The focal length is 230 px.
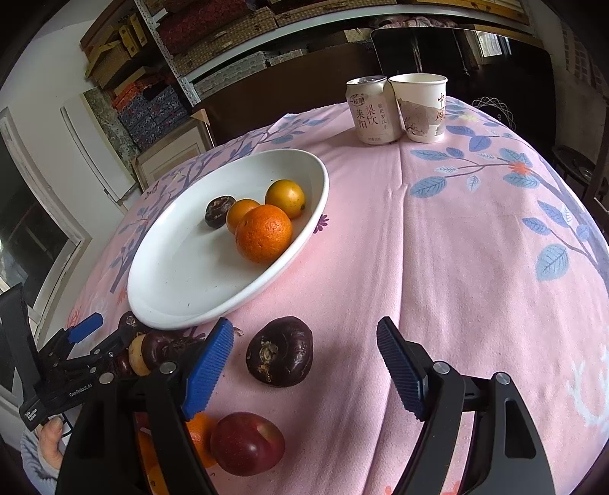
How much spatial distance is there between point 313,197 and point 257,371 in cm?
15.1

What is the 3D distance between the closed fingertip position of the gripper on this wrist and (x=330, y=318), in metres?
0.03

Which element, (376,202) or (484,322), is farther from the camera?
(376,202)

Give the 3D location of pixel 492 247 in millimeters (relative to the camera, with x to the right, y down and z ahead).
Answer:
(133, -9, 128)

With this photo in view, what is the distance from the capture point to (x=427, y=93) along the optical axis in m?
0.18

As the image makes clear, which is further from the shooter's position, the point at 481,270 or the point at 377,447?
the point at 481,270

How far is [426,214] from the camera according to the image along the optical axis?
173 mm

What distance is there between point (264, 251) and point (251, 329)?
59mm

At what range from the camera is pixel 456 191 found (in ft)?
0.57

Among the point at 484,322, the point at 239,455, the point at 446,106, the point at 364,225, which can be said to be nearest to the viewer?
the point at 239,455

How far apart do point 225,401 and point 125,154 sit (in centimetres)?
168.7

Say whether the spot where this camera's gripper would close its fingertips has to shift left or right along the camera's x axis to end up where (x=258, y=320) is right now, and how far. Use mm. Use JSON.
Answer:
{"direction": "left", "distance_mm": 37}

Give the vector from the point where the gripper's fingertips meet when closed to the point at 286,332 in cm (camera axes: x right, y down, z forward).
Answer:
(-1.3, 0.6, 0.4)

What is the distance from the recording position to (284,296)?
17.7 cm

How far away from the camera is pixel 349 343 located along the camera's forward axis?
0.446 feet

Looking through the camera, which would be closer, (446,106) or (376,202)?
(376,202)

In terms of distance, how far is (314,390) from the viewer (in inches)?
4.90

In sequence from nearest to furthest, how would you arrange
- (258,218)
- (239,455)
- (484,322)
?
(239,455) < (484,322) < (258,218)

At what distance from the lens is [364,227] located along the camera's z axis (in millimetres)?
191

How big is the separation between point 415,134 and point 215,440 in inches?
13.65

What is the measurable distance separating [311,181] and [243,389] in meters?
0.19

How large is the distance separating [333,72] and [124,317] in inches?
42.50

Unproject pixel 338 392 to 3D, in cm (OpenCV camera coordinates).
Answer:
(1.8, 7.6, 11.9)

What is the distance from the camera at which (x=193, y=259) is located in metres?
0.24

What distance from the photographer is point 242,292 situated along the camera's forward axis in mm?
143

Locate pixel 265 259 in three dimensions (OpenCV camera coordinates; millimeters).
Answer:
(-31, -1, 173)

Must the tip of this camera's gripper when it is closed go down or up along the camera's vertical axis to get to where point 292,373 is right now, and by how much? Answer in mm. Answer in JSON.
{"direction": "down", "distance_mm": 28}
